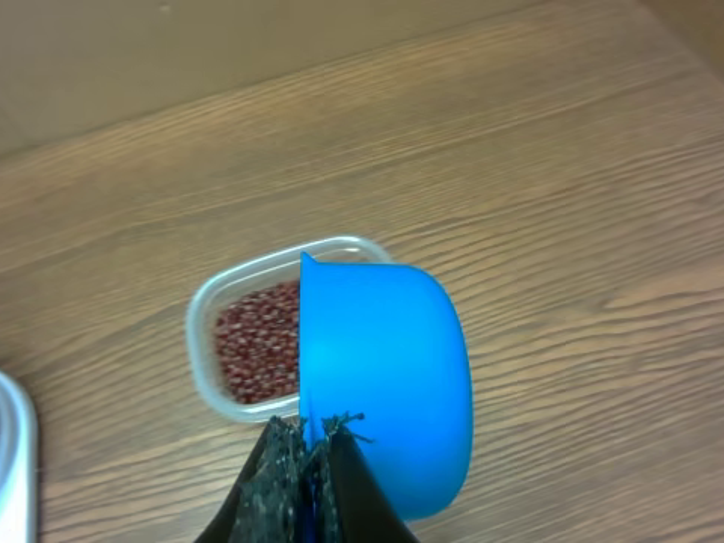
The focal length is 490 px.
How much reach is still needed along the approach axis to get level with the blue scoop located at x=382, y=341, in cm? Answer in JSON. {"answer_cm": 1.7}
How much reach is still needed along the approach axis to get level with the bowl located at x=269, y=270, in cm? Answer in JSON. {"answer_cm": 27.3}
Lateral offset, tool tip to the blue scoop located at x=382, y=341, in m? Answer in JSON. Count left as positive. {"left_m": -0.013}
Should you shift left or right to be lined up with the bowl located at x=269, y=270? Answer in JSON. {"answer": "left"}
